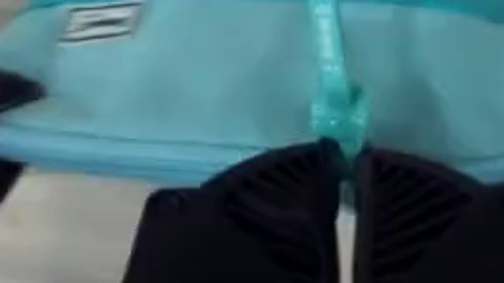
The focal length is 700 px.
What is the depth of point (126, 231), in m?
0.366
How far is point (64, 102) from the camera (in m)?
0.250
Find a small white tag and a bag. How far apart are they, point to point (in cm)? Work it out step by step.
Small white tag: at (97, 22), depth ≈ 27.8 cm
Bag: at (204, 66), depth ≈ 25.4 cm
Gap in the image plane ≈ 5.1 cm
Depth gap = 27.8 - 25.4 = 2.4 cm
Distance = sqrt(gap in the image plane^2 + depth gap^2) = sqrt(5.1^2 + 2.4^2) = 5.6 cm
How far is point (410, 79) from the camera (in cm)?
23.3
